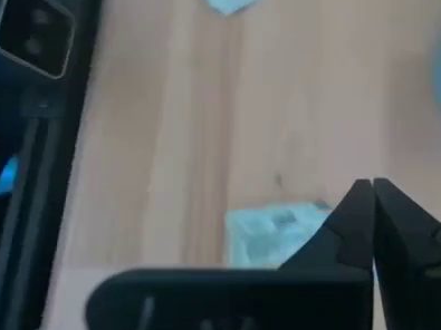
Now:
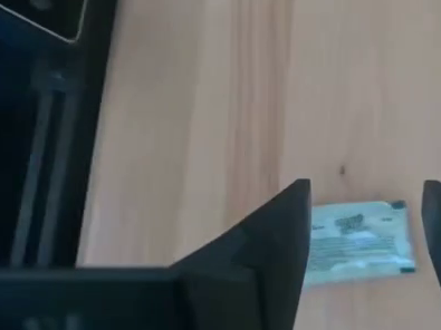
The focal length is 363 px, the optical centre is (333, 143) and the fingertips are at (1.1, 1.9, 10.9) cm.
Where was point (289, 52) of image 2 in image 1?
[238, 86]
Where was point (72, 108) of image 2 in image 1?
[54, 132]
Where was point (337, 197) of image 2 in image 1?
[274, 199]
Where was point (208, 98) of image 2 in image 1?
[172, 122]
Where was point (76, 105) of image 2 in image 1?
[58, 128]
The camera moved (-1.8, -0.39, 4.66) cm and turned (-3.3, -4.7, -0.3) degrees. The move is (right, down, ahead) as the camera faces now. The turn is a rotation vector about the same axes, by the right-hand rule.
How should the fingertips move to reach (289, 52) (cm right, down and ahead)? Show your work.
In image 1: (238, 86)
Lens distortion: small
With the camera's turn undone = (238, 86) rotated by (3.3, 4.7, 0.3) degrees = (269, 65)
Parallax in x = 269 - 289 = -20 px
Pixels from centre = 269 - 333 = -64 px
Depth = (focal length * move right - pixels from centre * move ahead) / parallax = (363 * (-1.8) - (-64) * 4.66) / (-20) = (-653.4 - (-298.24)) / (-20) = -355.16 / (-20) = 17.8 cm
Right of the camera = (x - centre x) * depth / focal length = (289 - 333) * 17.8 / 363 = -2.2 cm
Down from the camera = (y - centre y) * depth / focal length = (52 - 143) * 17.8 / 363 = -4.5 cm
Offset = (right, down, depth) - fingertips = (-2.2, -4.5, 17.8) - (1.1, 1.9, 10.9) = (-3.3, -6.4, 6.9) cm
Would closing now pinch that exact spot? no
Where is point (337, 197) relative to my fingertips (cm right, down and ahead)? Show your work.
In image 1: (274, 199)
Lens distortion: small
With the camera's turn undone = (274, 199) rotated by (3.3, 4.7, 0.3) degrees = (304, 177)
Parallax in x = 304 - 337 = -33 px
Pixels from centre = 304 - 333 = -29 px
Depth = (focal length * move right - pixels from centre * move ahead) / parallax = (363 * (-1.8) - (-29) * 4.66) / (-33) = (-653.4 - (-135.14)) / (-33) = -518.26 / (-33) = 15.7 cm
Right of the camera = (x - centre x) * depth / focal length = (337 - 333) * 15.7 / 363 = 0.2 cm
Down from the camera = (y - centre y) * depth / focal length = (197 - 143) * 15.7 / 363 = 2.3 cm
Offset = (right, down, depth) - fingertips = (0.2, 2.3, 15.7) - (1.1, 1.9, 10.9) = (-0.9, 0.4, 4.8) cm
Would closing now pinch that exact spot? no
